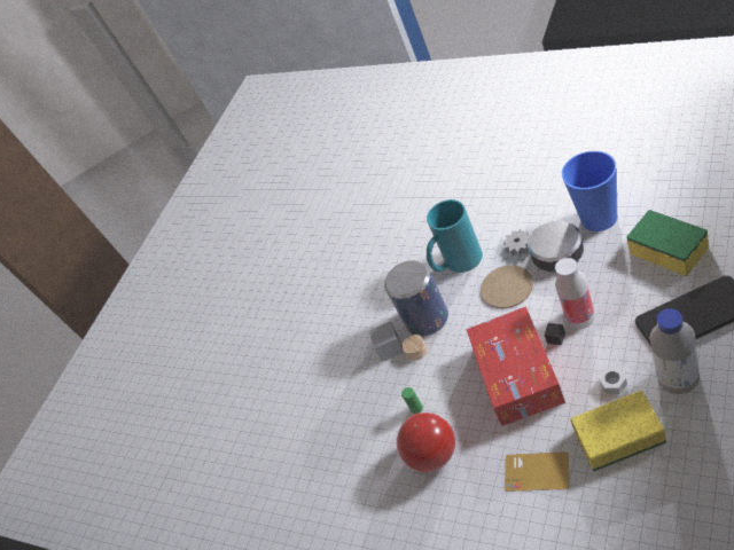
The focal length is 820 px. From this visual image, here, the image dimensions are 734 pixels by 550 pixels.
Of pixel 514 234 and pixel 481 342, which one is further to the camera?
pixel 514 234

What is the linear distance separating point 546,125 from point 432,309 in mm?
477

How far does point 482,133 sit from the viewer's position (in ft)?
5.140

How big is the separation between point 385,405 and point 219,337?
376 millimetres

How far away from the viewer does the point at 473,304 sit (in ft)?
4.304

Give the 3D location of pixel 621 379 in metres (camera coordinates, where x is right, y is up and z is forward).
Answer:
(0.348, -0.144, 1.114)

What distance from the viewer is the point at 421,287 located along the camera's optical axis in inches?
48.32

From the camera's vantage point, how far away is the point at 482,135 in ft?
5.127

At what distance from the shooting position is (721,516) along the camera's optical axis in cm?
97.2

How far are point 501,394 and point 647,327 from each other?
236 millimetres

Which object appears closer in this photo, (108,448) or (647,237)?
(647,237)

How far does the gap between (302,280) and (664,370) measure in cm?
67.3

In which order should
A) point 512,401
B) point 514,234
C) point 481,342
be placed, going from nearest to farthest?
point 512,401 < point 481,342 < point 514,234

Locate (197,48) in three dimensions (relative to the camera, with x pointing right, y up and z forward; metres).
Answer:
(-0.547, 0.733, 2.667)

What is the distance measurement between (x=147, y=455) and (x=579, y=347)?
717mm

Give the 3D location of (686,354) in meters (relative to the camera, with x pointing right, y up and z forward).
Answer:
(0.403, -0.101, 1.024)

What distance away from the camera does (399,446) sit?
1.122m

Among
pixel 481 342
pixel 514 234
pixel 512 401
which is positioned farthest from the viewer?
pixel 514 234

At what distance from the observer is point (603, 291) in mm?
1237

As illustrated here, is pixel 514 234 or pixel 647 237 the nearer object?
pixel 647 237

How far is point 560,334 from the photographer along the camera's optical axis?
1.191 m

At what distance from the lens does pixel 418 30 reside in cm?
268.1

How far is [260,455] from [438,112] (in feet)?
2.562
